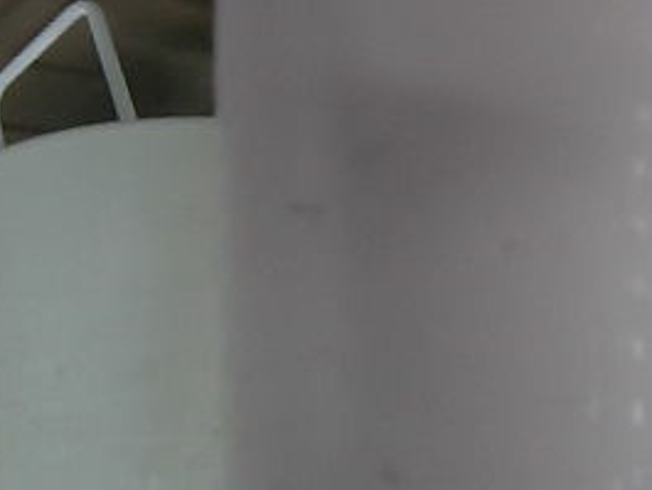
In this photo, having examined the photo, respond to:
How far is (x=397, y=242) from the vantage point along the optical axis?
0.469ft

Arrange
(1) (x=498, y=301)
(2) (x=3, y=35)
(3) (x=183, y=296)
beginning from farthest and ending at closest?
(2) (x=3, y=35)
(3) (x=183, y=296)
(1) (x=498, y=301)

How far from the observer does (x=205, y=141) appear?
17.6 cm

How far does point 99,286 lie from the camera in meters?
0.177

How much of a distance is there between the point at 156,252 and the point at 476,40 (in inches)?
2.42

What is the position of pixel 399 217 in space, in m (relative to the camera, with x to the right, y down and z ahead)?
(0.009, -0.003, 0.143)

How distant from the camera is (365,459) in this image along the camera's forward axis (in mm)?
144

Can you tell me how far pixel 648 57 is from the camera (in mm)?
147

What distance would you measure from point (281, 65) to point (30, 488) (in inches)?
3.04

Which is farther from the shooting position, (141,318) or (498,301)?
(141,318)

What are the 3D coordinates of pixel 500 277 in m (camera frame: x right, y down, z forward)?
(0.021, 0.004, 0.140)

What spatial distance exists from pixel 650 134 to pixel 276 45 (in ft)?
0.172

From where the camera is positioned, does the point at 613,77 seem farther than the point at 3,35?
No

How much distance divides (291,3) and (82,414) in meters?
0.069

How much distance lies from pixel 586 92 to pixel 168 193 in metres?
0.066

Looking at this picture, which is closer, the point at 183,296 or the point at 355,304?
the point at 355,304

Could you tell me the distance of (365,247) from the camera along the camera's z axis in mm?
145

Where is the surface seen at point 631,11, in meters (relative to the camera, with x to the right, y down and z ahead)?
(0.041, -0.031, 0.147)

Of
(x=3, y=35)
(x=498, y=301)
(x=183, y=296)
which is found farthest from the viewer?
(x=3, y=35)

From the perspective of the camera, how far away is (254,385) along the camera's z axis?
0.520 feet

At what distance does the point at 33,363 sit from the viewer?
18.1 centimetres

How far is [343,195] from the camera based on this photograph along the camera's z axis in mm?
147
